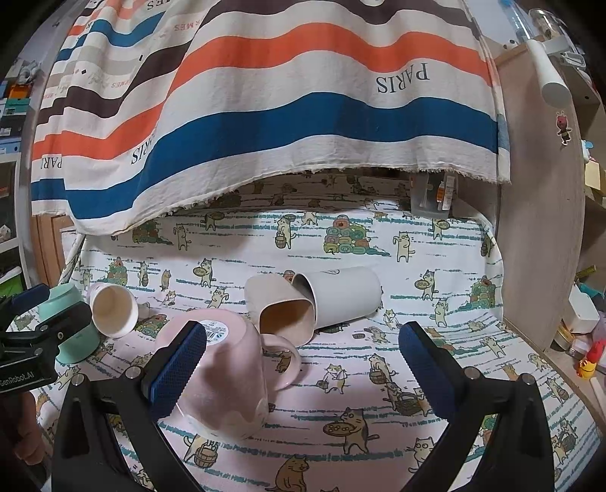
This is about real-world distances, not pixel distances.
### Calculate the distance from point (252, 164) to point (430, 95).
about 0.296 meters

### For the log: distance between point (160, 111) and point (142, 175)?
about 0.148 meters

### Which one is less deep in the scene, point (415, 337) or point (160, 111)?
point (415, 337)

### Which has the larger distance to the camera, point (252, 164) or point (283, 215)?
point (283, 215)

